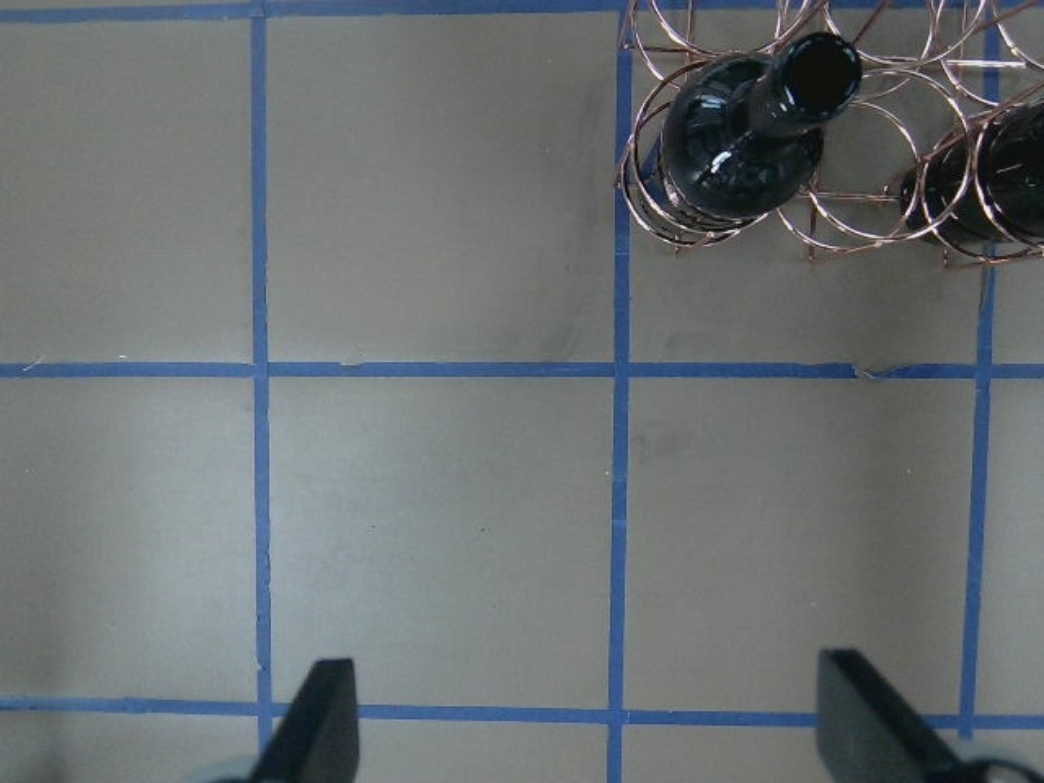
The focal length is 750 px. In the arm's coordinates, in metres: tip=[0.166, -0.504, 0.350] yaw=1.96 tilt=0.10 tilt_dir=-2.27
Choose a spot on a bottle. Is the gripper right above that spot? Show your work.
Bottle: pixel (741, 137)
Where the gripper would land: (569, 473)
Offset right in the picture ≈ 0.071 m
Offset up in the picture ≈ 0.161 m
Picture right, in the arm's axes = (cos(yaw), sin(yaw)) = (cos(1.96), sin(1.96)) = (-0.379, 0.925)
Picture up, in the arm's axes = (-sin(yaw), cos(yaw)) = (-0.925, -0.379)
Move = offset right × picture right + offset up × picture up = 0.071 × (-0.379, 0.925) + 0.161 × (-0.925, -0.379) = (-0.176, 0.005) m
New position = tip + move = (0.166, -0.504) + (-0.176, 0.005) = (-0.010, -0.499) m
Distance to move = √((-0.176)² + 0.005²) = 0.176 m
Lined up (within 0.02 m)? 0.176 ≥ 0.02, so no
